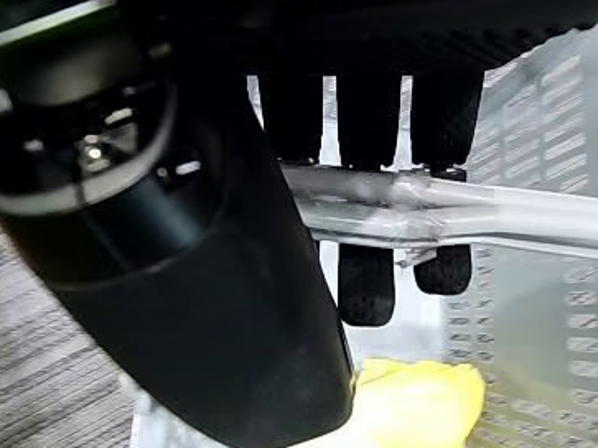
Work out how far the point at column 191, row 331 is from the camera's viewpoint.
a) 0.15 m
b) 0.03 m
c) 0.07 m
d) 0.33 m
c) 0.07 m
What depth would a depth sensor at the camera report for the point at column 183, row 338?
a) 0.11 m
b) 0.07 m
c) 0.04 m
b) 0.07 m
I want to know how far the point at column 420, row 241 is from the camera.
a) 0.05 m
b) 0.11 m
b) 0.11 m
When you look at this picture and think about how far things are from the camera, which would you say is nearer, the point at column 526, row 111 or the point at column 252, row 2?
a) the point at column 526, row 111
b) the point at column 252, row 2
b) the point at column 252, row 2
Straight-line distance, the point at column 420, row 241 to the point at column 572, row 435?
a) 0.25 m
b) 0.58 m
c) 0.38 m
a) 0.25 m
